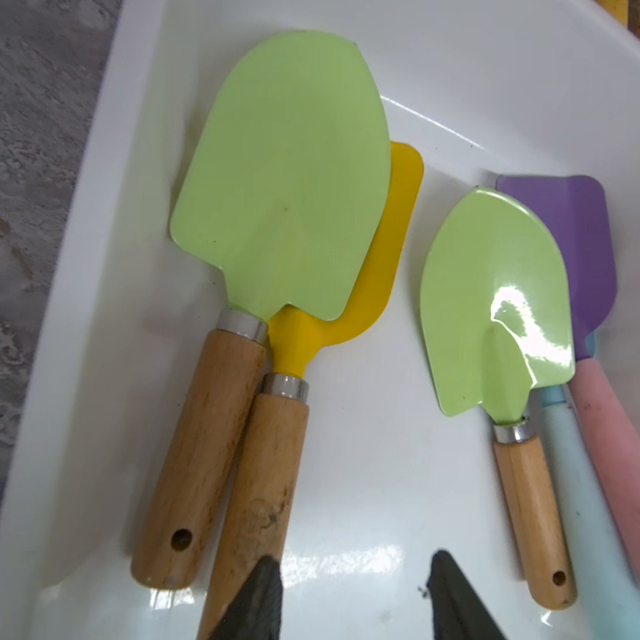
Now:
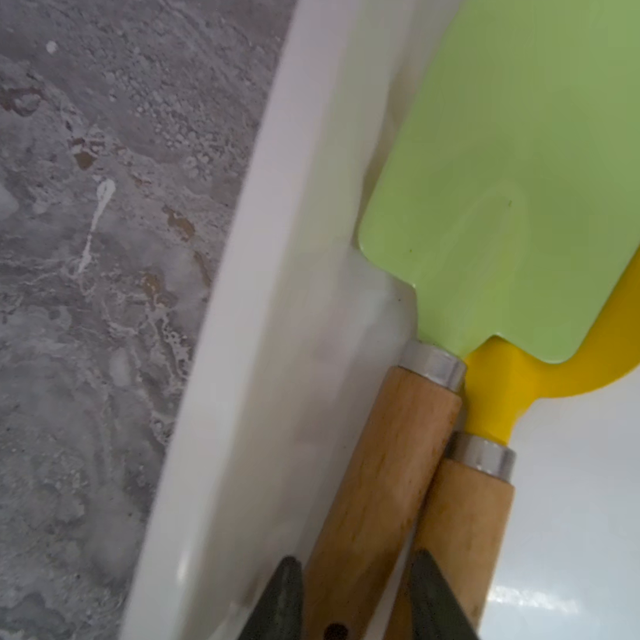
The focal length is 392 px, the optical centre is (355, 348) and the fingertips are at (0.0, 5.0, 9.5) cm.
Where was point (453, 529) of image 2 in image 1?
[265, 439]
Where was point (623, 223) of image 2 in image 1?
[356, 222]
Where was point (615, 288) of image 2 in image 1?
[359, 265]
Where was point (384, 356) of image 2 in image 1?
[204, 325]
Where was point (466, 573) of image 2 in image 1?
[275, 467]
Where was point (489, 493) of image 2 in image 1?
[289, 409]
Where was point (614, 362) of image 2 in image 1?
[365, 318]
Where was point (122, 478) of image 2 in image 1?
out of view
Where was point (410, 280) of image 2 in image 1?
[217, 264]
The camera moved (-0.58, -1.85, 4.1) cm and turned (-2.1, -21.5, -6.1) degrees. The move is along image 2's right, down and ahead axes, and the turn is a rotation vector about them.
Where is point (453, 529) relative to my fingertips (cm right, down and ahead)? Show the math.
Same point in image 1: (265, 439)
Lens distortion: small
With the camera's turn undone = (265, 439) rotated by (2.1, 21.5, 6.1) degrees = (406, 420)
Parallax in y = 420 - 529 = -109 px
Pixels from centre = 420 - 348 = 72 px
Depth = (focal length × move down - pixels from centre × move ahead) / parallax = (392 × (-1.85) - 72 × 4.1) / (-109) = (-725.2 - 295.2) / (-109) = -1020.4 / (-109) = 9.4 cm
Right of the camera ≈ 2.3 cm
Down from the camera ≈ 4.0 cm
Offset = (right, down, depth) - fingertips = (2.3, 4.0, 9.4) - (0.0, 5.0, 9.5) = (2.3, -1.0, -0.1) cm
Between the fingers? maybe
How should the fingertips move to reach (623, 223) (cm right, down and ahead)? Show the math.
Same point in image 1: (356, 222)
Lens distortion: small
With the camera's turn undone = (356, 222) rotated by (2.1, 21.5, 6.1) degrees = (528, 204)
Parallax in x = 528 - 623 = -95 px
Pixels from centre = 528 - 355 = 173 px
Depth = (focal length × move right - pixels from centre × move ahead) / parallax = (392 × (-0.58) - 173 × 4.1) / (-95) = (-227.36 - 709.3) / (-95) = -936.66 / (-95) = 9.9 cm
Right of the camera ≈ 6.8 cm
Down from the camera ≈ -3.0 cm
Offset = (right, down, depth) - fingertips = (6.8, -3.0, 9.9) - (0.0, 5.0, 9.5) = (6.8, -8.0, 0.4) cm
Between the fingers? no
